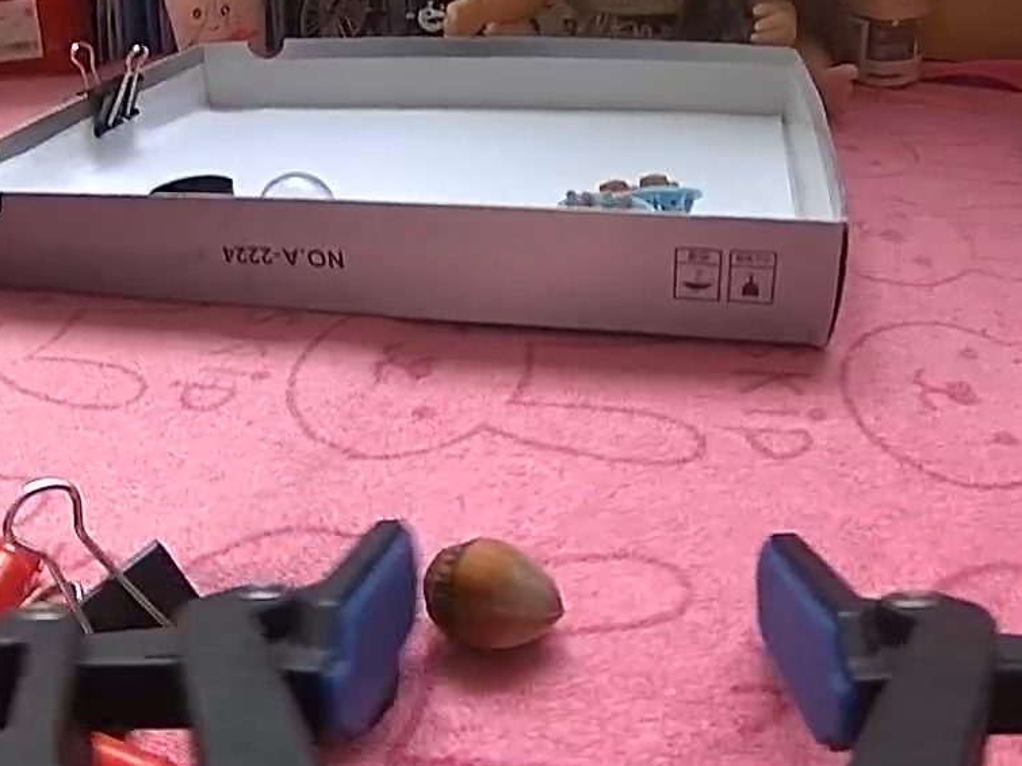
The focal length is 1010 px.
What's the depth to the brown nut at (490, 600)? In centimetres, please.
approximately 16.5cm
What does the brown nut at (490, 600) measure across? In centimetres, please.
approximately 2.2cm
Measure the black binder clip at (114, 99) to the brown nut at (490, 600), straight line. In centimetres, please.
approximately 34.1cm
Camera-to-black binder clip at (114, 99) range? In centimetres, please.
approximately 40.8cm
